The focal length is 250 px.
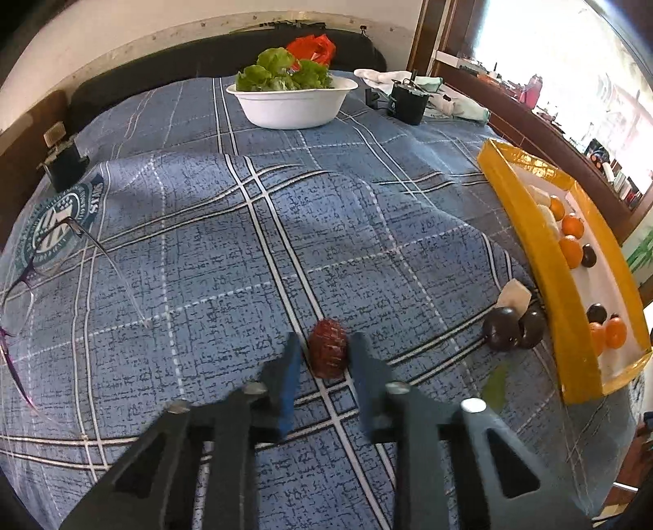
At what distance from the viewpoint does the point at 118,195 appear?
175 millimetres

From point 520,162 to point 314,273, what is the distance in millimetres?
349

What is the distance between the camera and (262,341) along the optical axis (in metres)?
0.127

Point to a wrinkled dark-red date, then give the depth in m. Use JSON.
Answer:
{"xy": [327, 347], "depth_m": 0.114}

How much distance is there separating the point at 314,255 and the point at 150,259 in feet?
0.379

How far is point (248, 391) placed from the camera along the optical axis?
77 mm

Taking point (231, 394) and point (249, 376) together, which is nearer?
point (231, 394)

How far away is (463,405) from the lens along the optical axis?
0.065 metres

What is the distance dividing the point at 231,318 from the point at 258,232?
0.064m

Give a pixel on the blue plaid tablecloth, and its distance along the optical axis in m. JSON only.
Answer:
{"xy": [203, 253], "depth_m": 0.152}

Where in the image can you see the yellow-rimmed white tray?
(543, 261)

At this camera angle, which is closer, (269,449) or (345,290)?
(269,449)

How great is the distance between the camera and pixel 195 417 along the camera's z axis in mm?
63

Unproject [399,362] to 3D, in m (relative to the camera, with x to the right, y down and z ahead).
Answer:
(0.041, 0.049, 0.128)

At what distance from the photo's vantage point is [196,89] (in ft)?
1.127

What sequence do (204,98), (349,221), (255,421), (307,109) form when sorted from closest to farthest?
1. (255,421)
2. (349,221)
3. (307,109)
4. (204,98)

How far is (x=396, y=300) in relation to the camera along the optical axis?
0.490 feet

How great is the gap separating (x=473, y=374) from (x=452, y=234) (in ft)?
0.322

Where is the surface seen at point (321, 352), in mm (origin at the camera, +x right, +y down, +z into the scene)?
(-2, 37, 115)

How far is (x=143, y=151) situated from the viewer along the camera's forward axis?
21.7cm

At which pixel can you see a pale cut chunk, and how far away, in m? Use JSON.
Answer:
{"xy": [515, 296], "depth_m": 0.135}
